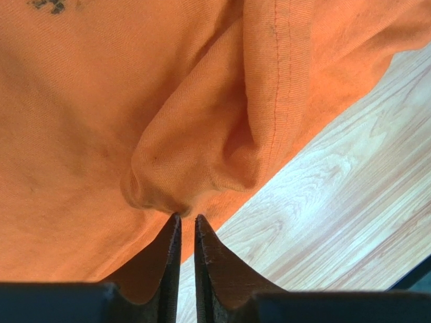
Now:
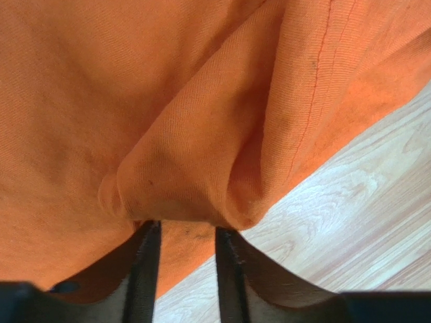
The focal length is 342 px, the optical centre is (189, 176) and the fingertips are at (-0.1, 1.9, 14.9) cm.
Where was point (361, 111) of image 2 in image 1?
[330, 102]
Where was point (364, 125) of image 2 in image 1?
[333, 114]
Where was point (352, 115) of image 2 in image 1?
[322, 105]
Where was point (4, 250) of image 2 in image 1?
[34, 237]
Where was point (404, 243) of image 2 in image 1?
[380, 218]
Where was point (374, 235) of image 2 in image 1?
[352, 212]
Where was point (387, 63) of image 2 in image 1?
[346, 60]
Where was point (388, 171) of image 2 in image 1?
[359, 154]
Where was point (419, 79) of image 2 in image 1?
[375, 73]
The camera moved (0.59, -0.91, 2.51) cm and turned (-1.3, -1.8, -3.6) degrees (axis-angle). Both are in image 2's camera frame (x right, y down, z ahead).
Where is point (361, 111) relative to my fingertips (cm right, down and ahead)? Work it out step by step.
In image 1: (330, 102)
Lens distortion: small
Corrected for the turn = (330, 102) rotated by (1.3, 1.8, 3.6) degrees = (348, 102)
Parallax in x = 348 - 361 = -13 px
Pixels from centre = 348 - 189 = 159 px
Depth = (focal length * move right - pixels from centre * move ahead) / parallax = (342 * 0.59 - 159 * 2.51) / (-13) = (201.78 - 399.09) / (-13) = -197.31 / (-13) = 15.2 cm
Right of the camera = (x - centre x) * depth / focal length = (361 - 189) * 15.2 / 342 = 7.6 cm
Down from the camera = (y - centre y) * depth / focal length = (111 - 176) * 15.2 / 342 = -2.9 cm
Offset = (right, down, depth) - fingertips = (7.6, -2.9, 15.2) - (-0.1, 1.9, 14.9) = (7.7, -4.8, 0.3) cm
Is that point where the fingertips would close? no
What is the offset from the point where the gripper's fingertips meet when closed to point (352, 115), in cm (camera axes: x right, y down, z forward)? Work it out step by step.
In image 1: (322, 105)
Lens distortion: small
Corrected for the turn = (322, 105) rotated by (1.3, 1.8, 3.6) degrees = (340, 105)
Parallax in x = 340 - 352 = -12 px
Pixels from centre = 340 - 189 = 151 px
Depth = (focal length * move right - pixels from centre * move ahead) / parallax = (342 * 0.59 - 151 * 2.51) / (-12) = (201.78 - 379.01) / (-12) = -177.23 / (-12) = 14.8 cm
Right of the camera = (x - centre x) * depth / focal length = (352 - 189) * 14.8 / 342 = 7.1 cm
Down from the camera = (y - centre y) * depth / focal length = (115 - 176) * 14.8 / 342 = -2.6 cm
Offset = (right, down, depth) - fingertips = (7.1, -2.6, 14.8) - (-0.1, 1.9, 14.9) = (7.2, -4.5, -0.1) cm
Is that point where the fingertips would close? no
